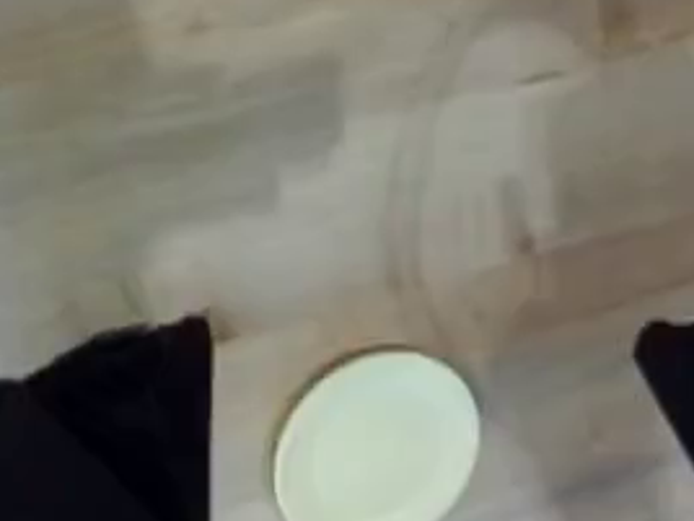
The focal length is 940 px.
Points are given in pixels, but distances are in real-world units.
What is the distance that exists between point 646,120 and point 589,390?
148mm

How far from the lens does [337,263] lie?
0.456 m

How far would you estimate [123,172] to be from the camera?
0.400 meters

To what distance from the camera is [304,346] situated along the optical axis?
461 mm

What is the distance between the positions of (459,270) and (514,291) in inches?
1.42

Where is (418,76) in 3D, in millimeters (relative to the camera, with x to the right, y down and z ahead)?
(32, -85, 448)

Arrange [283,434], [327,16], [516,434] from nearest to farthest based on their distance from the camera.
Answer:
1. [327,16]
2. [283,434]
3. [516,434]

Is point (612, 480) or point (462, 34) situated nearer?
point (462, 34)

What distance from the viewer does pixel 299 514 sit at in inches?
18.98

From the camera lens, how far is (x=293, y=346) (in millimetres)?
459

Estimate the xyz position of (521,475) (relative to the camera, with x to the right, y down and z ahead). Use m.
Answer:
(0.095, 0.120, 0.542)

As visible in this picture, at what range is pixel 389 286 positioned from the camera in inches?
18.60

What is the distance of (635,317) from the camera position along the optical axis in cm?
54.4

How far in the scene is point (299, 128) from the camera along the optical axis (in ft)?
1.410

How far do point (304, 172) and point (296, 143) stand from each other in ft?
0.045

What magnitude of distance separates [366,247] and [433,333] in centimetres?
6.3

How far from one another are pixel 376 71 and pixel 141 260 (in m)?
0.138

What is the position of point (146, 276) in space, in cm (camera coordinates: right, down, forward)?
(-9.1, 0.7, 41.7)

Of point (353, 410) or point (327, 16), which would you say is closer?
point (327, 16)

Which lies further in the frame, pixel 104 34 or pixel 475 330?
pixel 475 330

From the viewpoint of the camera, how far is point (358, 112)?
44.0 centimetres

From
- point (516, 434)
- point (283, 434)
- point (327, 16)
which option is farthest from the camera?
point (516, 434)

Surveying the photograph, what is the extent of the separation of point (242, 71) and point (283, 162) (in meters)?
0.046
